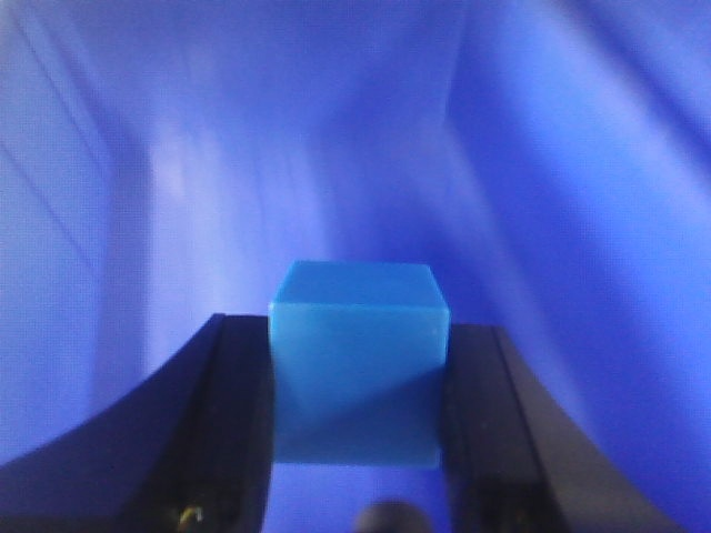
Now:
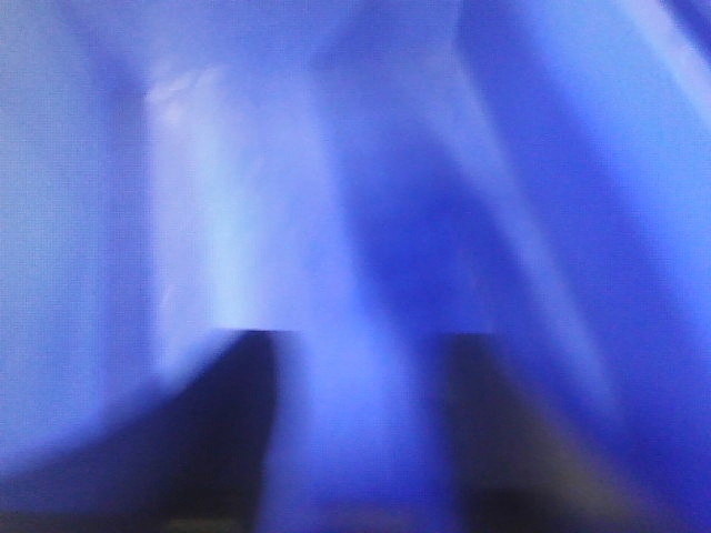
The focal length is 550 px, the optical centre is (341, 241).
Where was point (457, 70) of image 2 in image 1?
[447, 142]
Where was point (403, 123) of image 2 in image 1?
[396, 192]
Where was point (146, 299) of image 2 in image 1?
[139, 364]
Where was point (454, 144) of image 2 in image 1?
[445, 213]
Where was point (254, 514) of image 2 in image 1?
on the gripper
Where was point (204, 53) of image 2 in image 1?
[207, 125]
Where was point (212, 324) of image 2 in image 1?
hidden
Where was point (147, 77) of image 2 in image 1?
[151, 146]
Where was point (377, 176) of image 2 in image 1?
[370, 242]
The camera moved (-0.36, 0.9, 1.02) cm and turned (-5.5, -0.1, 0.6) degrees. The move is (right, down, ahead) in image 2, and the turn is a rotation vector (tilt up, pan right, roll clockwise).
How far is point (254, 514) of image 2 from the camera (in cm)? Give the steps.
In image 1: it moves with the camera, so can't triangulate
Depth by eye ≈ 8.3 cm
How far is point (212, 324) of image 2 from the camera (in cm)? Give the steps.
In image 1: hidden, so can't triangulate
Depth by eye ≈ 35.1 cm
